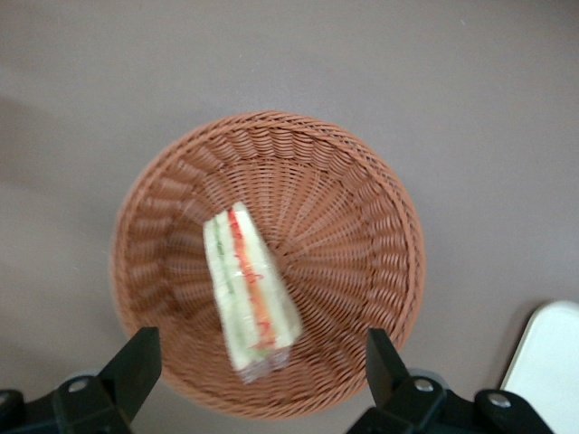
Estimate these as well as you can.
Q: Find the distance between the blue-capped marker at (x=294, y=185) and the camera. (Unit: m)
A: Not visible
